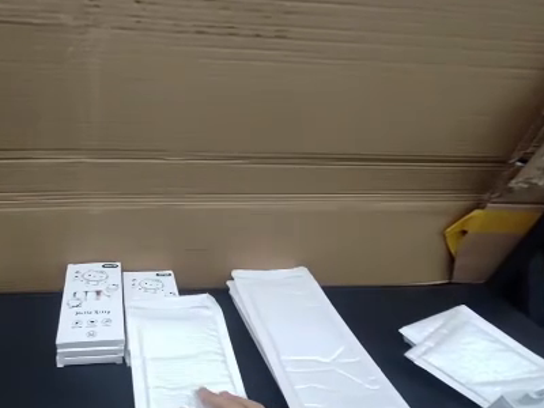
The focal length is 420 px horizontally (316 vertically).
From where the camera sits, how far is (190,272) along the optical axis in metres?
0.546

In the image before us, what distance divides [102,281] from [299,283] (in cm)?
25.0

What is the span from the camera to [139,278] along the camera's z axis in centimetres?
49.2

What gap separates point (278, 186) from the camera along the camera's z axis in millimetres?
525

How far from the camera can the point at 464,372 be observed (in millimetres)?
462

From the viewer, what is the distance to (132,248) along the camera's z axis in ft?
1.647

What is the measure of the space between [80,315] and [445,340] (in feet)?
1.326

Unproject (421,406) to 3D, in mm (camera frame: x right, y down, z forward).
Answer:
(139, 257, 414)

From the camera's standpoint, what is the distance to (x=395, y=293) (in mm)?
644

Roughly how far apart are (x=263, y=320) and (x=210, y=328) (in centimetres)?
6.5

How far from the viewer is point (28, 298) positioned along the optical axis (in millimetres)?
451

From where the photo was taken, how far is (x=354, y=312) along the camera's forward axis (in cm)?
55.4

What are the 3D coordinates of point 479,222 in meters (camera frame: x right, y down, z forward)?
(0.270, 0.039, 0.638)

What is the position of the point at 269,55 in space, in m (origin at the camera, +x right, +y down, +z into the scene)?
(-0.008, -0.186, 0.434)

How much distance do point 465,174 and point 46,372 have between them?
0.589 metres

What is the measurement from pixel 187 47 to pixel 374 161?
27.7 centimetres

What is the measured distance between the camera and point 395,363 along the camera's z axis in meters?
0.458
